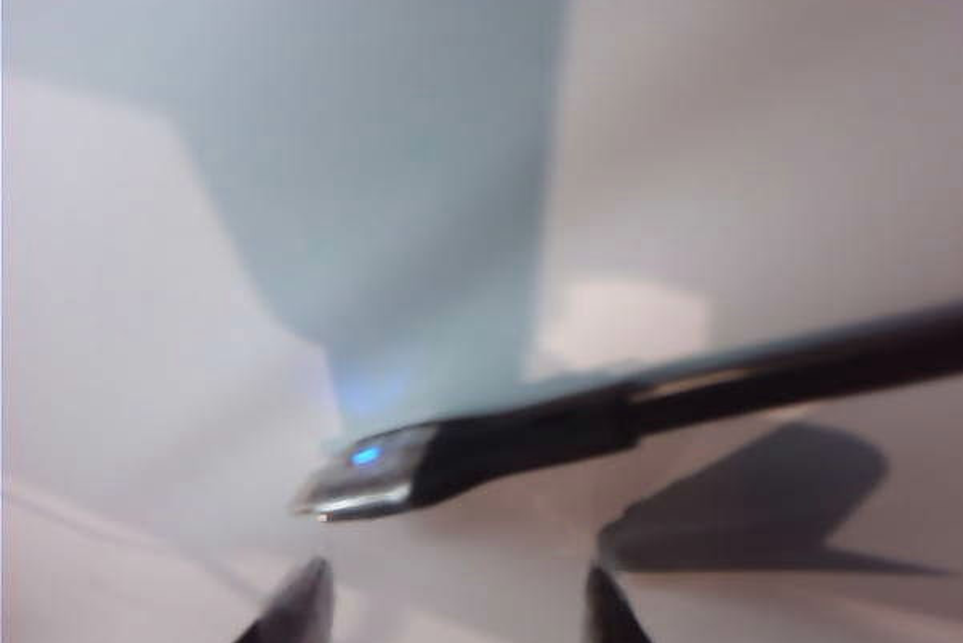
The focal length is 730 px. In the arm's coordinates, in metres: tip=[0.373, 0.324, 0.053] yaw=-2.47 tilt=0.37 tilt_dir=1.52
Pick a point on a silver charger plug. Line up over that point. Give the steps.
Silver charger plug: at (366, 477)
Where the gripper would land: (479, 497)
Offset right in the picture: about -0.013 m
Offset up in the picture: about 0.008 m
Picture right, in the arm's axes = (cos(yaw), sin(yaw)) = (cos(-2.47), sin(-2.47)) = (-0.783, -0.622)
Picture up, in the arm's axes = (-sin(yaw), cos(yaw)) = (0.622, -0.783)
Move = offset right * picture right + offset up * picture up = -0.013 * (-0.783, -0.622) + 0.008 * (0.622, -0.783) = (0.015, 0.002) m
New position = tip + move = (0.373, 0.324) + (0.015, 0.002) = (0.388, 0.326) m
Length of the move = sqrt(0.015^2 + 0.002^2) = 0.015 m
Lined up before the move (within 0.02 m)? 0.015 < 0.02, so yes
